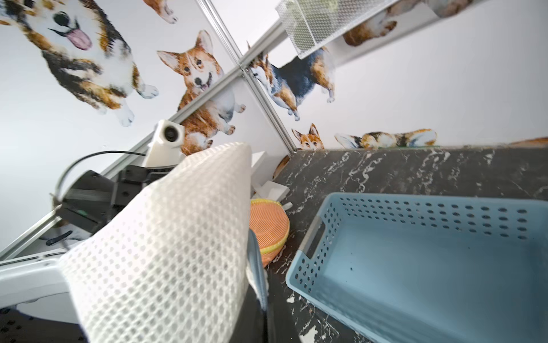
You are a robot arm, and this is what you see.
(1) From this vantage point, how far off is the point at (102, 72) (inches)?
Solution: 22.5 in.
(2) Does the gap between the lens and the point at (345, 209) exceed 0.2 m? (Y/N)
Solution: Y.
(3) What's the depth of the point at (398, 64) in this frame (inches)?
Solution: 17.3 in.
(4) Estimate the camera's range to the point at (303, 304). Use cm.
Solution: 38.2 cm.
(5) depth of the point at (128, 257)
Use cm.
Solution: 7.2 cm.
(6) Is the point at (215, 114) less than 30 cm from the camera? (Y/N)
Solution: N.
